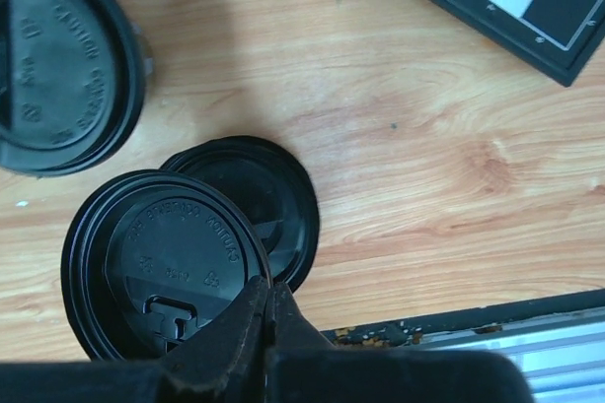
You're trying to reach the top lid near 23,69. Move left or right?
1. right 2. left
2
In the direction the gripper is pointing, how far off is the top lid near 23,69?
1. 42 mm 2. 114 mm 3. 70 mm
3
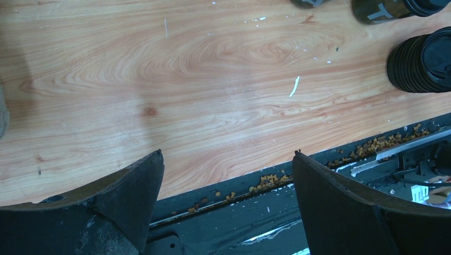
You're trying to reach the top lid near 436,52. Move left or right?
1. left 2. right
2
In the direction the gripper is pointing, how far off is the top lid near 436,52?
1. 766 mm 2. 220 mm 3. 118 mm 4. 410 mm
2
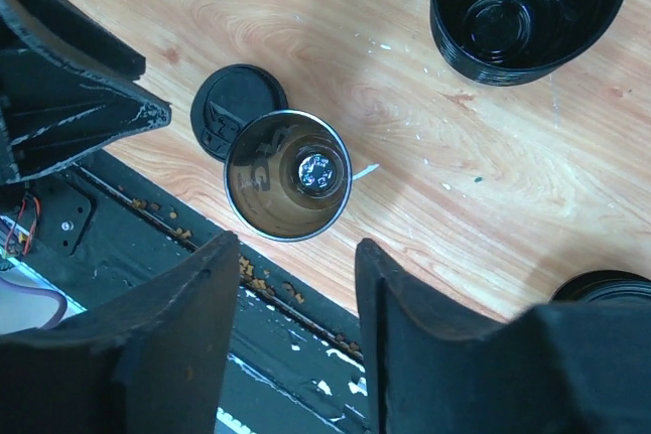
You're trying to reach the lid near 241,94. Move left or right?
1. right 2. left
2
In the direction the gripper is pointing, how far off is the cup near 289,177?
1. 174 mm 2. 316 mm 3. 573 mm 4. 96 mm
1
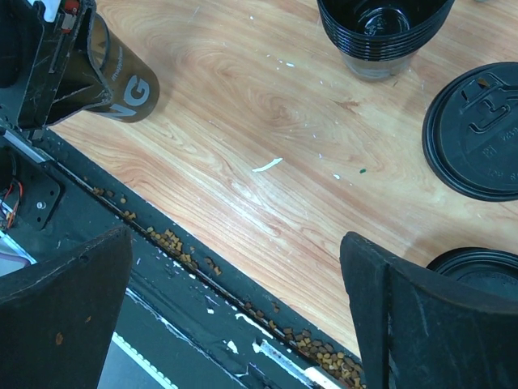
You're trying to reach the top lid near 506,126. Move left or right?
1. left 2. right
2
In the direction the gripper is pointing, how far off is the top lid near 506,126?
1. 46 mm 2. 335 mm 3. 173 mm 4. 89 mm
4
